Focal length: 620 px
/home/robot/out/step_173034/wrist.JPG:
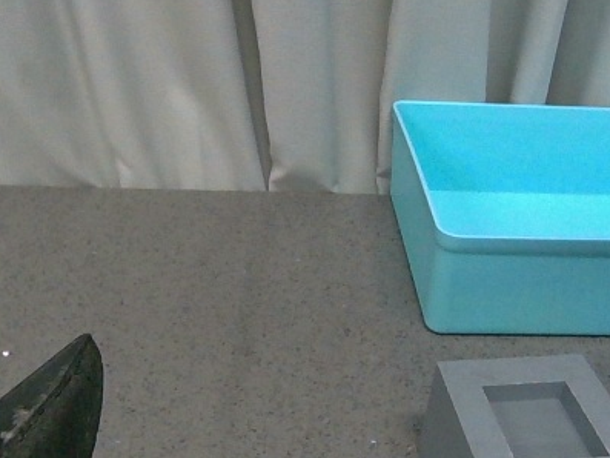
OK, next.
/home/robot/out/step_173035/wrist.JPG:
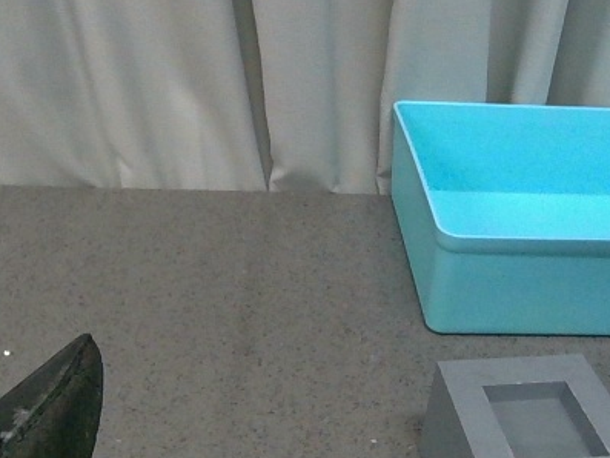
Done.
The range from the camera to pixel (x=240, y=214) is 633 mm.
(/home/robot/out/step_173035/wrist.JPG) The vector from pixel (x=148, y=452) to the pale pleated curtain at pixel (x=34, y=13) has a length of 419 mm.
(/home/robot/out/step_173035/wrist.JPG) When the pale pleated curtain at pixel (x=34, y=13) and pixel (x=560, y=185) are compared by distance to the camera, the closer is the pale pleated curtain at pixel (x=34, y=13).
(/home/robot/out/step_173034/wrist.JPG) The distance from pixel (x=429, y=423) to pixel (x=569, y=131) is 407 mm.
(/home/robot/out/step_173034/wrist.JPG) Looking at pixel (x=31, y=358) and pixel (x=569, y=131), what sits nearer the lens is pixel (x=31, y=358).
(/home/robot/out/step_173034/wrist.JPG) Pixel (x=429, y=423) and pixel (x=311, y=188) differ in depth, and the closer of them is pixel (x=429, y=423).
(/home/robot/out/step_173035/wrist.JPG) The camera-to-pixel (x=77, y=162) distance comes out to 647 mm.
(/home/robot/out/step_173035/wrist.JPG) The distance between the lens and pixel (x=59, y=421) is 80 mm.
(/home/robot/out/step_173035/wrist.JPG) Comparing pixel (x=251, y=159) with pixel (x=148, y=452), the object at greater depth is pixel (x=251, y=159).
